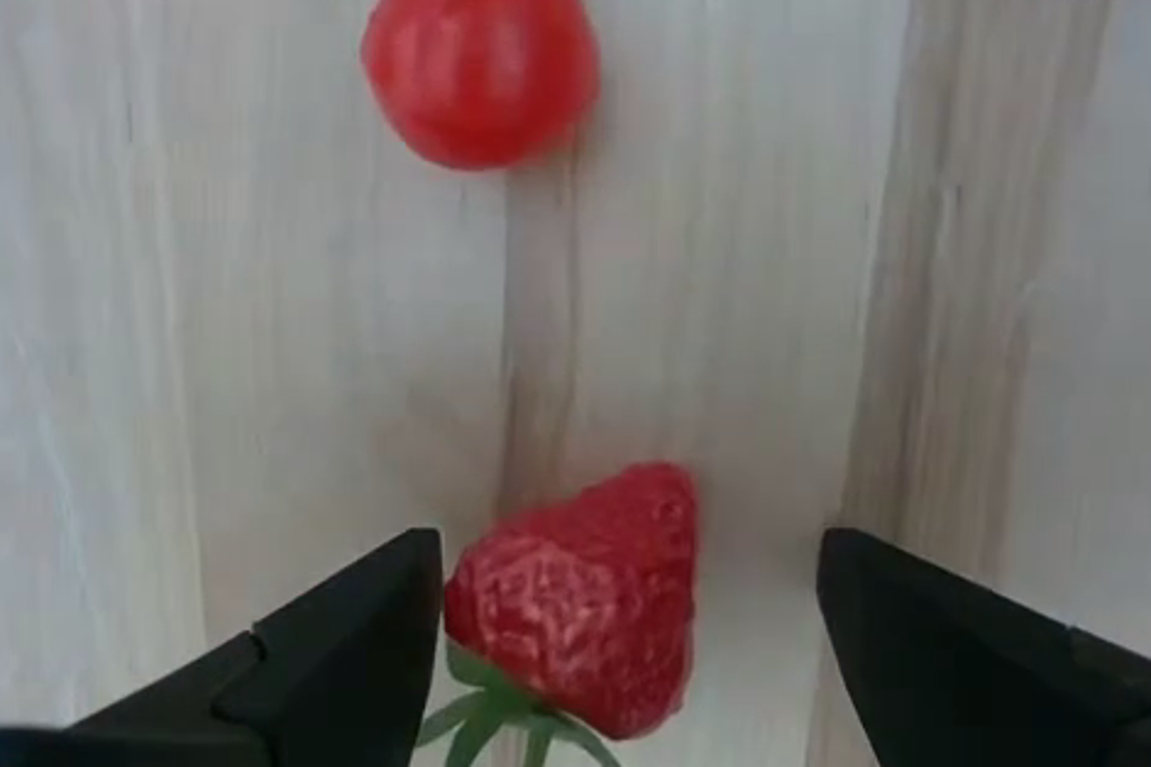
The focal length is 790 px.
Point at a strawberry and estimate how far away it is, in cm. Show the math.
Location: (570, 587)
Edges: (451, 642), (687, 678)
Size in pixels = √((687 - 451)² + (678 - 642)²) = 239 px
Physical size ≈ 2.7 cm
Distance from the camera = focal length · physical size / size in pixels = 790 · 2.7 / 239 = 8.9 cm
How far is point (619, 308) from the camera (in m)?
0.102
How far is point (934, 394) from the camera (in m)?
0.100
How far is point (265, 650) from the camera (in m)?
0.070
